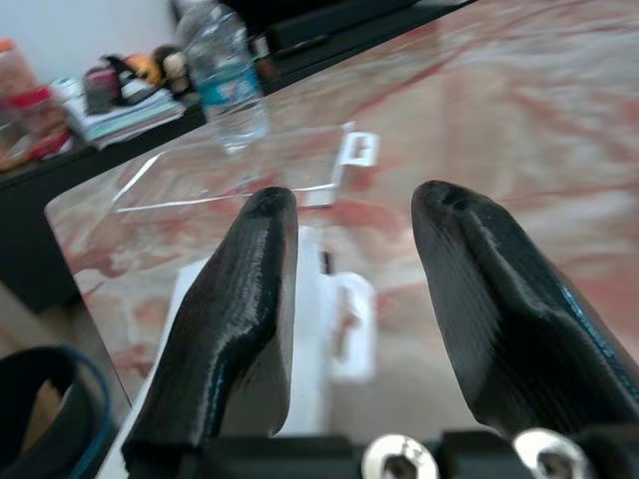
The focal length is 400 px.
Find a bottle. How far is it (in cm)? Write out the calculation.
Pixel: (212, 32)
Opposite edges: (194, 83), (252, 64)
Apparent size = √((252 − 194)² + (83 − 64)²) = 61 px
Actual size ≈ 5.1 cm
Distance from the camera = focal length × actual size ÷ apparent size = 400 × 5.1 ÷ 61 = 33.4 cm
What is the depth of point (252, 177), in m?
0.319
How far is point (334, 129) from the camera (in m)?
0.348
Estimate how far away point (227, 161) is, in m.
0.353
